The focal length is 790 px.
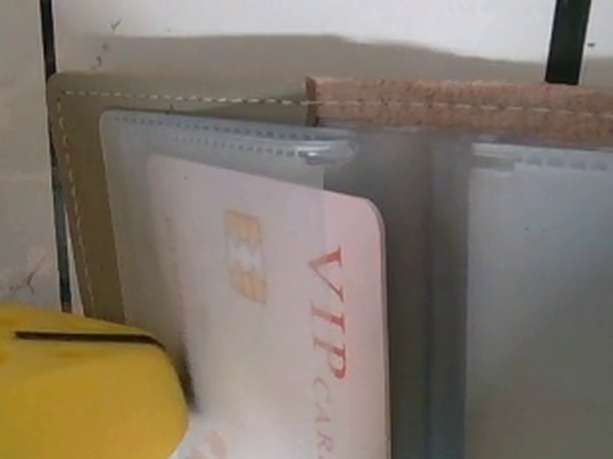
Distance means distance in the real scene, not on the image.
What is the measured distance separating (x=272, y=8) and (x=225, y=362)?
0.168 ft

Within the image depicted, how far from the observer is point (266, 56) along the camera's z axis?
11.3cm

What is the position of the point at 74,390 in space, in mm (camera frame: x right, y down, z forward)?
(-31, 22, 107)

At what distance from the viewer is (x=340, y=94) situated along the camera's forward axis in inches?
4.11

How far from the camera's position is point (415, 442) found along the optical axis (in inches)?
3.80

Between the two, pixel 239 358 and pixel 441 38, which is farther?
pixel 239 358

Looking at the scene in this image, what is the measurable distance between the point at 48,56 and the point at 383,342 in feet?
0.304

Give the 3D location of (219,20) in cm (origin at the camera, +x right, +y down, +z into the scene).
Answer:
(-1.2, -3.0, 11.8)

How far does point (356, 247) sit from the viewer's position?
91 millimetres

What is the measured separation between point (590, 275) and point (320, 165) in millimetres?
34

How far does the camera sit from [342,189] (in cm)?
9.3

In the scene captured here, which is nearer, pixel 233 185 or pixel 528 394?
pixel 528 394

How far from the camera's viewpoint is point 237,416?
11.8 cm

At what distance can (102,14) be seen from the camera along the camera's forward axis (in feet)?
0.446

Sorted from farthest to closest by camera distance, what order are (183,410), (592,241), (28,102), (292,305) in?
(28,102) → (183,410) → (292,305) → (592,241)

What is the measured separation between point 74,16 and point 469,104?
80 millimetres

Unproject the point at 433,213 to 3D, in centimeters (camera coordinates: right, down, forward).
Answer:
(1.5, -0.2, 9.0)

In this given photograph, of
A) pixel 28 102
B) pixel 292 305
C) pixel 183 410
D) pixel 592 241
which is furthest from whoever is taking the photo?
pixel 28 102

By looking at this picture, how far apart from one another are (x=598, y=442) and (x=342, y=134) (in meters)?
0.047

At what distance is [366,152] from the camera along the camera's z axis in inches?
3.64

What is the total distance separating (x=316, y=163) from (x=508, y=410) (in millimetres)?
37

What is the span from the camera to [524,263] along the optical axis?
82 mm

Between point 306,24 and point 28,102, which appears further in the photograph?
point 28,102
